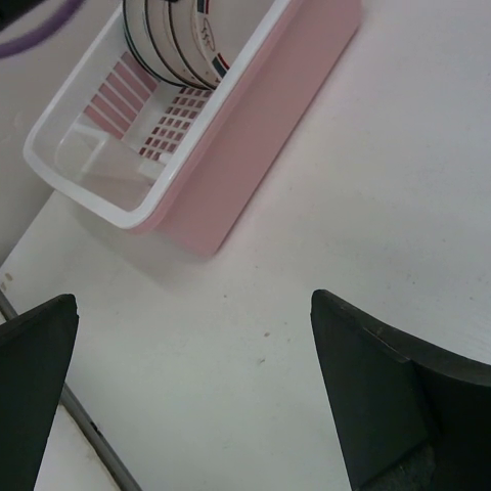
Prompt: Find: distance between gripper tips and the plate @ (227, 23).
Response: 41 cm.

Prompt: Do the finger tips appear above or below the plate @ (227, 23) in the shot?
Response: Below.

